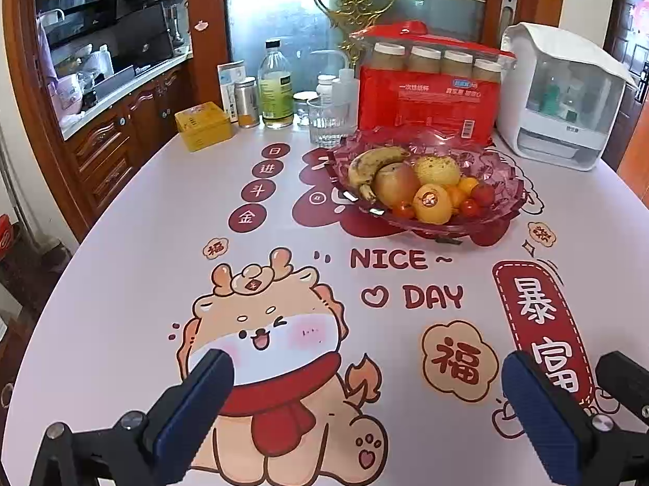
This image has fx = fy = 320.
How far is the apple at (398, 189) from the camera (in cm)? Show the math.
True size ≈ 6.2 cm
Endpoints: (386, 165), (406, 205)
Apparent size = √((406 - 386)² + (205 - 165)²) = 45 px
Distance from the camera = focal length · true size / apparent size = 320 · 6.2 / 45 = 44.1 cm
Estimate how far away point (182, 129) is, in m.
0.556
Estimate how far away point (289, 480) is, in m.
0.213
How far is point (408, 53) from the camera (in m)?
0.490
